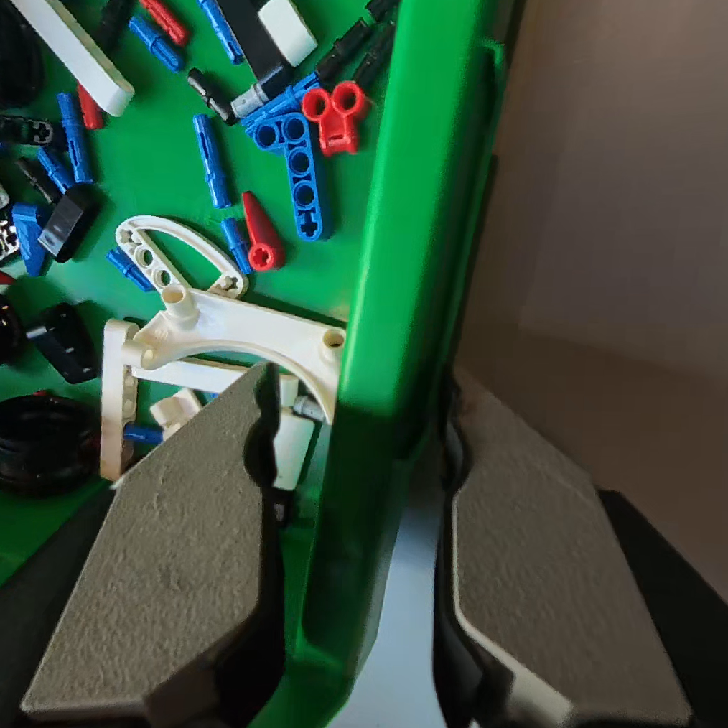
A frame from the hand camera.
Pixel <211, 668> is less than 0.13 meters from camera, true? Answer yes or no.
yes

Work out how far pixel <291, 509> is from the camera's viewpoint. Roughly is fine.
about 0.17 meters

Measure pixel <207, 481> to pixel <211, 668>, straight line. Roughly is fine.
about 0.03 meters

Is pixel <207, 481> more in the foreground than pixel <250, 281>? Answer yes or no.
yes

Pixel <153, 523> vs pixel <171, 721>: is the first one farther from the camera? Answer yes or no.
yes

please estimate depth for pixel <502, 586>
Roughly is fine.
about 0.07 meters

